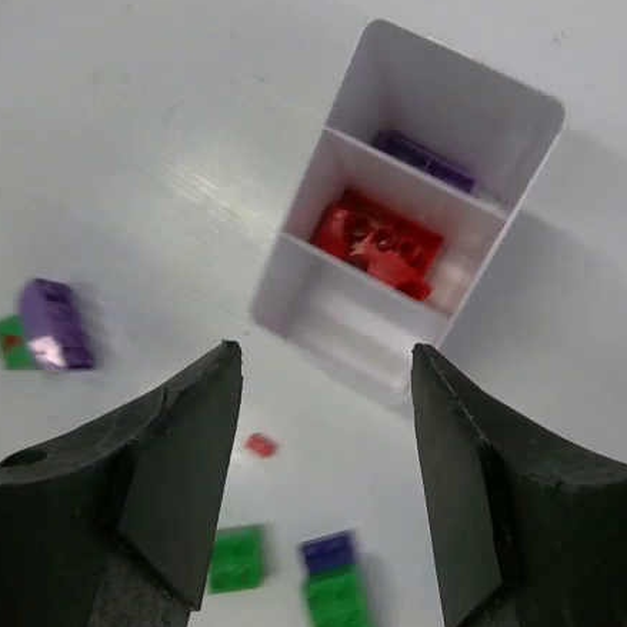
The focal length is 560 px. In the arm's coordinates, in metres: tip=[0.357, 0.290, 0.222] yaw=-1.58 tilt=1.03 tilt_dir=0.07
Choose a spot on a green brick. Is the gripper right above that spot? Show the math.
Green brick: pixel (236, 567)
Where the gripper would land: (383, 365)
Error right in the image ≈ -0.090 m
Error up in the image ≈ -0.123 m
Image right, in the arm's axes = (cos(yaw), sin(yaw)) = (cos(-1.58), sin(-1.58)) = (-0.009, -1.000)
Image up, in the arm's axes = (-sin(yaw), cos(yaw)) = (1.000, -0.009)
Move = error right × image right + error up × image up = -0.090 × (-0.009, -1.000) + (-0.123) × (1.000, -0.009) = (-0.122, 0.091) m
Goal = tip + move = (0.357, 0.290) + (-0.122, 0.091) = (0.235, 0.381) m
Distance to move = √((-0.122)² + 0.091²) = 0.152 m
Lined up (within 0.02 m)? 0.152 ≥ 0.02, so no
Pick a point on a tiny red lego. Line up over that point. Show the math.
Tiny red lego: pixel (359, 232)
Where the gripper would land: (383, 365)
Error right in the image ≈ -0.011 m
Error up in the image ≈ 0.078 m
Image right, in the arm's axes = (cos(yaw), sin(yaw)) = (cos(-1.58), sin(-1.58)) = (-0.009, -1.000)
Image up, in the arm's axes = (-sin(yaw), cos(yaw)) = (1.000, -0.009)
Move = error right × image right + error up × image up = -0.011 × (-0.009, -1.000) + 0.078 × (1.000, -0.009) = (0.078, 0.010) m
Goal = tip + move = (0.357, 0.290) + (0.078, 0.010) = (0.435, 0.300) m
Distance to move = √(0.078² + 0.010²) = 0.079 m
Lined up before the move (within 0.02 m)? 0.079 ≥ 0.02, so no
